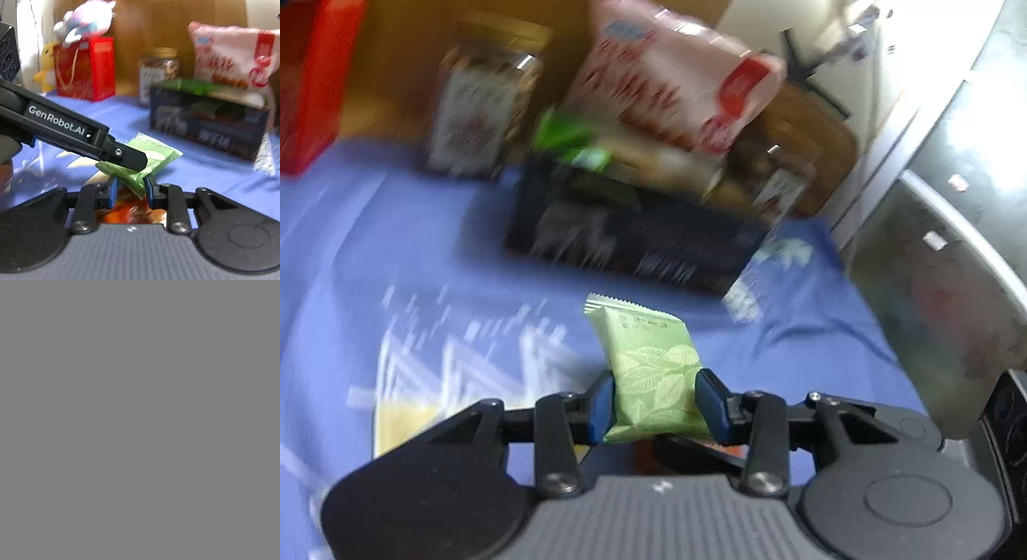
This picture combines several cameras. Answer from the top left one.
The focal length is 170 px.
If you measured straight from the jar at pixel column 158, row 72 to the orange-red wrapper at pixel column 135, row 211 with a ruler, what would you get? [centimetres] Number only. 32.3
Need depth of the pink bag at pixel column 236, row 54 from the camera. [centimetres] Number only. 28.1
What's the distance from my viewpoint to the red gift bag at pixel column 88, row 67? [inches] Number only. 17.0
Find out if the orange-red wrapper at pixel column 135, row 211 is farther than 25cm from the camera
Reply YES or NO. NO
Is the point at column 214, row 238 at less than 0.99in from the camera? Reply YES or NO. NO
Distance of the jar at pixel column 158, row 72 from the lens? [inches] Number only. 14.7
